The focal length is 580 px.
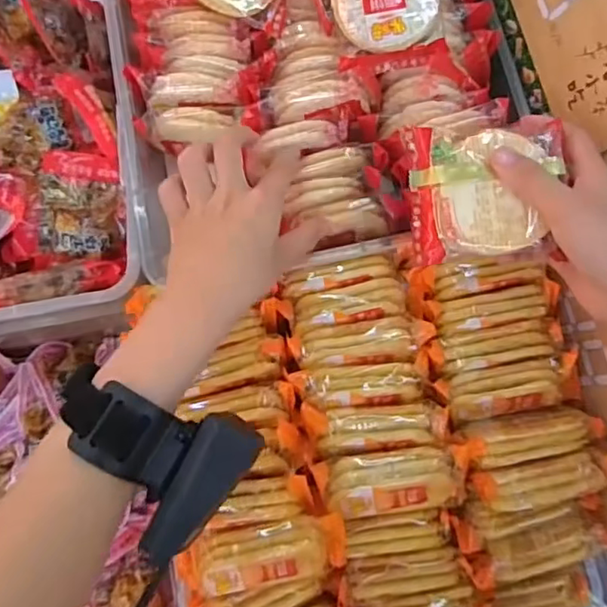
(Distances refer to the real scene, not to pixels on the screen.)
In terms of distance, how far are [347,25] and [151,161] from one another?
184 mm

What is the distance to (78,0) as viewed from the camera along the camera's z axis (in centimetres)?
44.4

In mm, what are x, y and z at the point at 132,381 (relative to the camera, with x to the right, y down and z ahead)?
(-85, 35, 312)

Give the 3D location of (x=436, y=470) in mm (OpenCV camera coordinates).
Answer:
(87, 103, 404)

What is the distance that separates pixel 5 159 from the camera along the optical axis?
44.2 cm

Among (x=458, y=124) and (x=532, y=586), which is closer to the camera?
(x=458, y=124)

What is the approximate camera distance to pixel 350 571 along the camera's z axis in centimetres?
43.6

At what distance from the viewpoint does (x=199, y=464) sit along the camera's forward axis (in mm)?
327

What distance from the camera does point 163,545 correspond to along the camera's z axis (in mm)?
327

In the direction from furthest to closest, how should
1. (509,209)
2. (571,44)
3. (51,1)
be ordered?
(51,1) → (571,44) → (509,209)

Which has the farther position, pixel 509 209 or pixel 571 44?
pixel 571 44

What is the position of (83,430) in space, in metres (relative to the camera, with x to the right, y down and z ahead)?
(-0.105, 0.057, 0.305)

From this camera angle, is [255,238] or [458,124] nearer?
[255,238]

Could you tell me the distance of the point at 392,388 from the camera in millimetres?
410

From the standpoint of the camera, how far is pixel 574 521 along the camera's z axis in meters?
0.44

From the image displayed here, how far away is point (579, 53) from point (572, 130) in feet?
0.24

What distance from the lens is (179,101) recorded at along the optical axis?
427mm

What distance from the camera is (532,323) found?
40.9cm

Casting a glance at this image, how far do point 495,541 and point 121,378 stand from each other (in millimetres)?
293

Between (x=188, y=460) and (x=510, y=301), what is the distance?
23.9 centimetres

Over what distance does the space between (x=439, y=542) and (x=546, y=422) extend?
0.11m

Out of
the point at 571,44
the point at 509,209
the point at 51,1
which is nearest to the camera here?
the point at 509,209

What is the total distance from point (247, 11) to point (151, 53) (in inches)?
3.21
